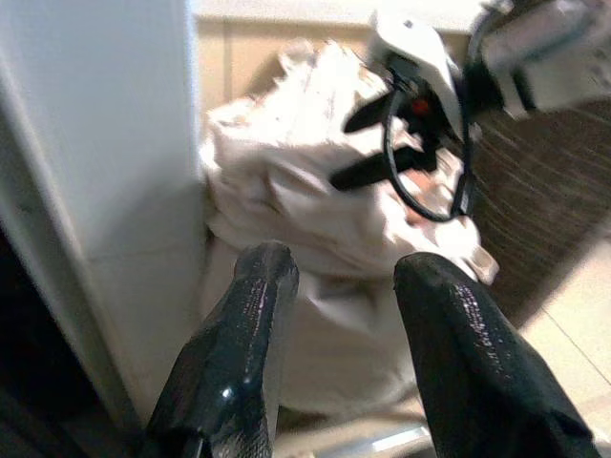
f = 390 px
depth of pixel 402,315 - 0.101 m
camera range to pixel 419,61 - 0.248 m
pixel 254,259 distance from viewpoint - 0.088 m
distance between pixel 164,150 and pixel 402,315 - 0.291 m
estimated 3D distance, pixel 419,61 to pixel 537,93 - 0.080 m
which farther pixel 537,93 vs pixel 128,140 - Pixel 128,140
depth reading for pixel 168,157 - 0.341 m
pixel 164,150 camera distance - 0.335 m
